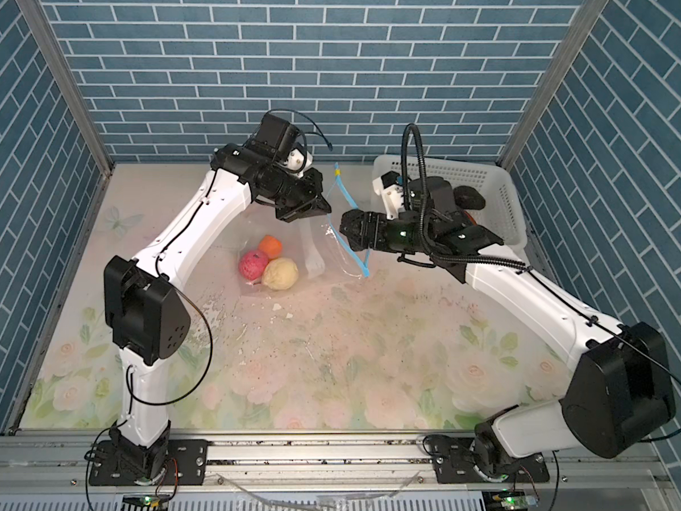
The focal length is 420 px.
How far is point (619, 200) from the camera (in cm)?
84.0
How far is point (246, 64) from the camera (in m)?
1.02
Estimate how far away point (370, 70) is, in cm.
103.3
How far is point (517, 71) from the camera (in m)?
1.04
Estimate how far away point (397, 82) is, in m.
1.06
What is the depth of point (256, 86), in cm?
106.8
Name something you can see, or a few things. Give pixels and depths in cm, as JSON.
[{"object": "clear zip top bag", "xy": [277, 256], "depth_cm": 96.1}, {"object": "cream toy bun", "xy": [279, 273], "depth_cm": 94.1}, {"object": "pink toy fruit", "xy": [252, 265], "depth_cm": 94.6}, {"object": "dark toy avocado", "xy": [466, 197], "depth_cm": 109.2}, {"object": "orange toy fruit", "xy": [273, 248], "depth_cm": 98.5}, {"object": "white plastic basket", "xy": [504, 219], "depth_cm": 103.5}]
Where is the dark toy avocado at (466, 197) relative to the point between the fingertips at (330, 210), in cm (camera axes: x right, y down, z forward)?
38.1, -2.8, 27.8
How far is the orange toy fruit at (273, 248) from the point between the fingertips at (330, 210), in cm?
22.8
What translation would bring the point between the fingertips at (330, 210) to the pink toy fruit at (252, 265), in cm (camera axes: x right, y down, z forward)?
-16.5, 12.7, 13.2
